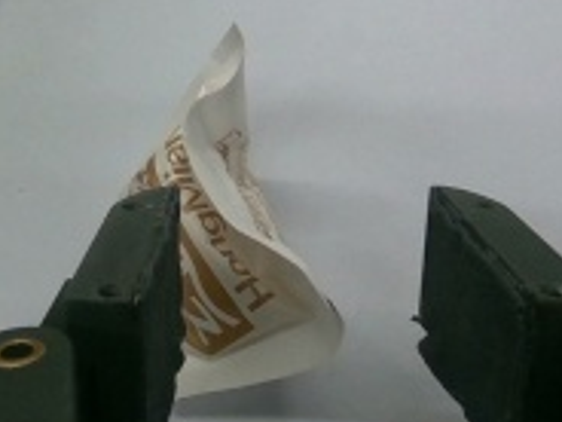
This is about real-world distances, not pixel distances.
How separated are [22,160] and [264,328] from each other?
8.2 cm

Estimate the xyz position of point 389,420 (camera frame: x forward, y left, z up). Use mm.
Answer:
(116, -19, -36)

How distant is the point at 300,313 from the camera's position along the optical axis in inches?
4.27

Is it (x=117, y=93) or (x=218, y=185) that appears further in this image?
(x=117, y=93)

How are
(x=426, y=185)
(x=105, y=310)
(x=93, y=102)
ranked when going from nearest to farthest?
(x=105, y=310) → (x=426, y=185) → (x=93, y=102)

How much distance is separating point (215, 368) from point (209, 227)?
0.03m

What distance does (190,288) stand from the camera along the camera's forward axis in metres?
0.10

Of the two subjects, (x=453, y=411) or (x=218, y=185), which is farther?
(x=453, y=411)

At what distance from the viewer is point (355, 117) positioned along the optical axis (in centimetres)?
15.1

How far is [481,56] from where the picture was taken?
0.517 feet

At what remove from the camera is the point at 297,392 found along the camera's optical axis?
12.0cm

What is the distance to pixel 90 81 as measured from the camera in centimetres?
16.5

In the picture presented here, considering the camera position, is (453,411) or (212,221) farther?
(453,411)

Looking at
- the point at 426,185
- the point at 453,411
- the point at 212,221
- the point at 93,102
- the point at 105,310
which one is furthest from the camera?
the point at 93,102

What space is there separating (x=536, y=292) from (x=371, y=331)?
0.180ft

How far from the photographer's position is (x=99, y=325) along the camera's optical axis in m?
0.07

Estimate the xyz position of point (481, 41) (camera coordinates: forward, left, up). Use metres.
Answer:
(0.160, -0.048, 0.041)

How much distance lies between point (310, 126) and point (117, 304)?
0.292ft

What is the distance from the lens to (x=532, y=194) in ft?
0.45

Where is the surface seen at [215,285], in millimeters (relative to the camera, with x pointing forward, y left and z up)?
(94, 9, -11)

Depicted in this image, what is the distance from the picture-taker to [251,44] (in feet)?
0.55

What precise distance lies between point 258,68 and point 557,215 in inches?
2.97
